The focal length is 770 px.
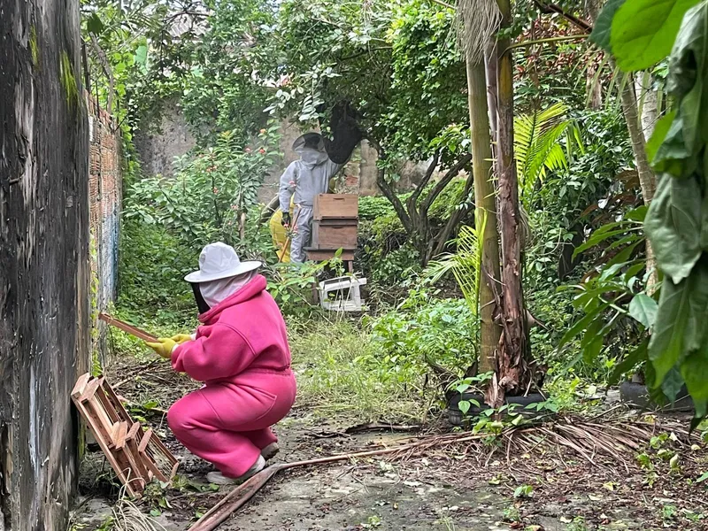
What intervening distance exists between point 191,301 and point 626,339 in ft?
19.8

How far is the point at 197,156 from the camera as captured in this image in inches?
492

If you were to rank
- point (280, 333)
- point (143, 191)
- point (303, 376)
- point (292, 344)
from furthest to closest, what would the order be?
1. point (143, 191)
2. point (292, 344)
3. point (303, 376)
4. point (280, 333)

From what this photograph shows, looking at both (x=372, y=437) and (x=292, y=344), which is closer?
(x=372, y=437)

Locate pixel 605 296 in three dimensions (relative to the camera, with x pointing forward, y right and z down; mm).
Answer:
(4672, 1536, 192)

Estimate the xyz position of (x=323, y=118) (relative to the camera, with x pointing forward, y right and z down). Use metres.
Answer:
(10.95, -0.44, -2.11)

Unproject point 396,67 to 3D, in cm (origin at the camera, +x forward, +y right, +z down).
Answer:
(944, 52, -244)

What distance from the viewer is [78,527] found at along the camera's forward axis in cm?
330

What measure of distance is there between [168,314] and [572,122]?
18.2 feet

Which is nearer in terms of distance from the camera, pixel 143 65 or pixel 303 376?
pixel 303 376

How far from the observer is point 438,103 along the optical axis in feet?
30.3

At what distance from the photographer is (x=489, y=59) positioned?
4.63 m

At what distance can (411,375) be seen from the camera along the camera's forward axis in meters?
5.66

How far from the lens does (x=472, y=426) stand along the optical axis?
4.75 metres

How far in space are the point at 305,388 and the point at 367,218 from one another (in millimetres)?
7419

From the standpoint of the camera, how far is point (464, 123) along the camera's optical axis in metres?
8.92

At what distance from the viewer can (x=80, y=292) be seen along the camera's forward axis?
12.9 feet

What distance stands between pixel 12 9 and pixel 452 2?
5.56 m

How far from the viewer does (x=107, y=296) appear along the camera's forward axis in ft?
24.3

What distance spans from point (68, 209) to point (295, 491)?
5.90 feet

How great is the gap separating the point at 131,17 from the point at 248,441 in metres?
6.67

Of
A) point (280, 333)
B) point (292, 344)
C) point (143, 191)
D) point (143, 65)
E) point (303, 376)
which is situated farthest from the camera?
point (143, 65)

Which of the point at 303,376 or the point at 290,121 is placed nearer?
the point at 303,376
